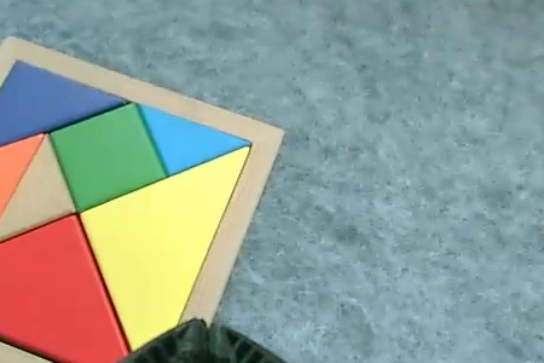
Question: With sorted(objs, key=lambda o: o.x), would the green square appear after or before a detection at the image's centre column?
Answer: before

Question: If the gripper drifted off the dark blue triangle @ (38, 102) and ended up over the yellow triangle @ (150, 235), which way did it drift, left or right?
Answer: right

Question: Which side edge, left or right, would the green square leave the frame through if it took the longest horizontal path out?
Answer: right

Question: Which direction, right or left, would you tug the light blue triangle @ (185, 142) to get it nearer the middle of the image?
Answer: right

Question: Turning the picture 90 degrees clockwise into portrait, which half would hold the yellow triangle @ (150, 235), the top or bottom?
Answer: top

